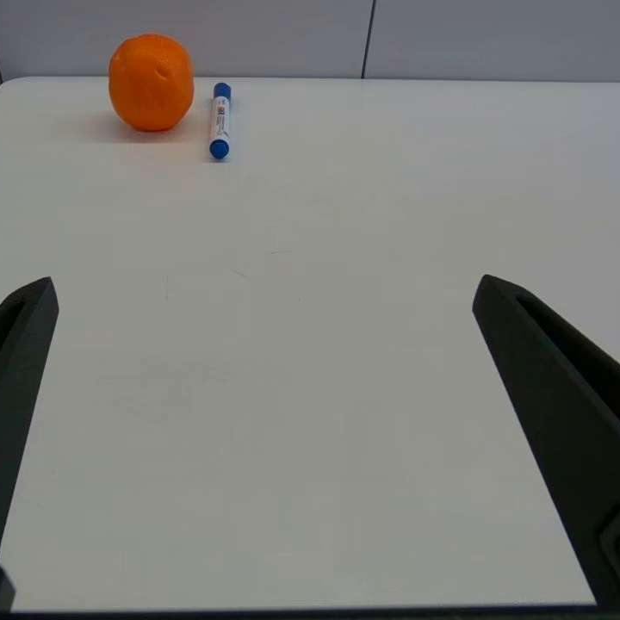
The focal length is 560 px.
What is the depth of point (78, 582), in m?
0.20
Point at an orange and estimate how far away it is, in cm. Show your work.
Pixel: (148, 65)
Endpoints: (151, 34), (151, 130)
Size in pixels = 130 − 34 = 96 px
Physical size ≈ 7.7 cm
Depth = focal length × physical size ÷ size in pixels = 560 × 7.7 ÷ 96 = 44.9 cm
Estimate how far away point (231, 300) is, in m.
0.32
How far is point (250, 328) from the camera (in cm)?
29.8
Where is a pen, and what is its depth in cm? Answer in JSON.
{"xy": [220, 104], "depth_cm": 50.8}
